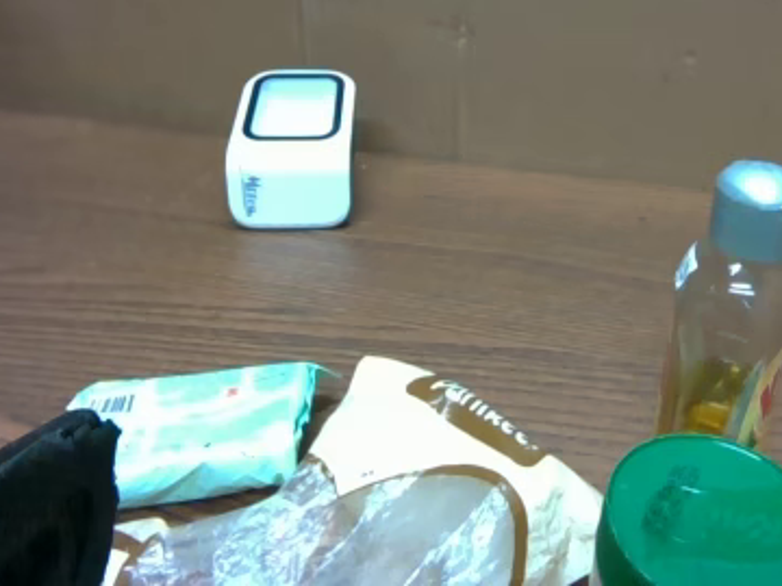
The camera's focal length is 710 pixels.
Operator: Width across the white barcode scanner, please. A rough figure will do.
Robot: about 9 centimetres
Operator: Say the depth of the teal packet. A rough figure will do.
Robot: about 31 centimetres
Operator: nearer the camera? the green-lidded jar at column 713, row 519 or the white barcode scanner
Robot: the green-lidded jar
